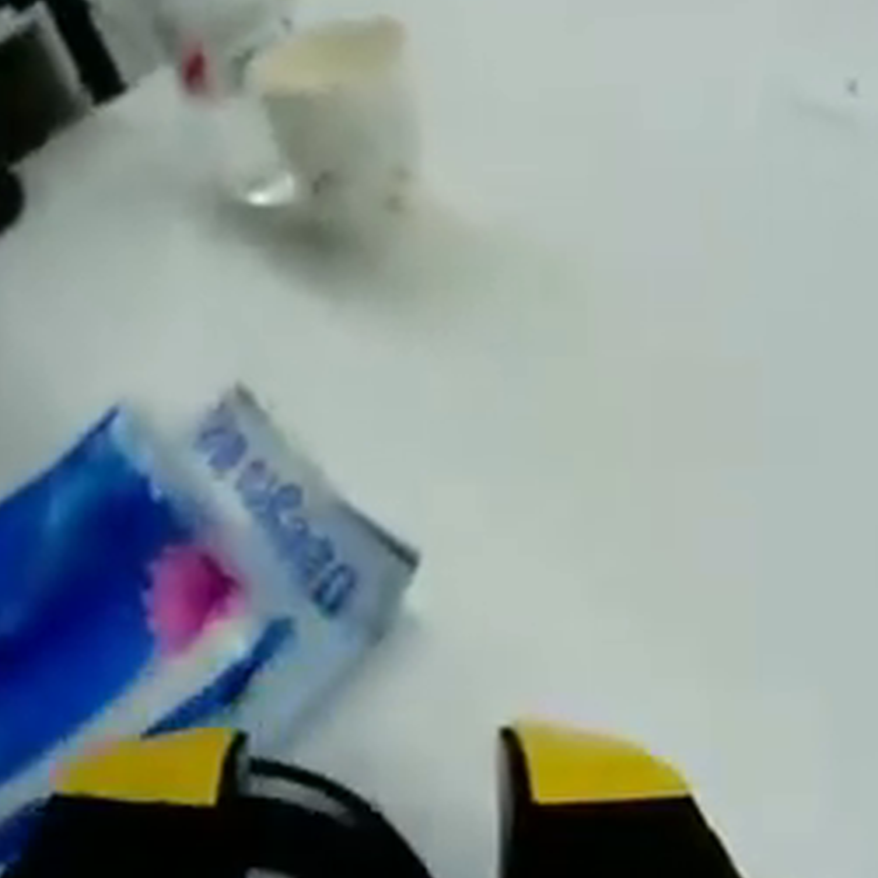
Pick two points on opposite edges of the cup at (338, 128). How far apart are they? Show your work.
Real span: about 5.3 cm
Edge pixels: (274, 138), (413, 118)
Apparent span = sqrt((413 - 274)^2 + (138 - 118)^2) = 140 px
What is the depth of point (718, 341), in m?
0.22
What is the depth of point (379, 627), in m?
0.18
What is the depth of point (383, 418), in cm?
24.2
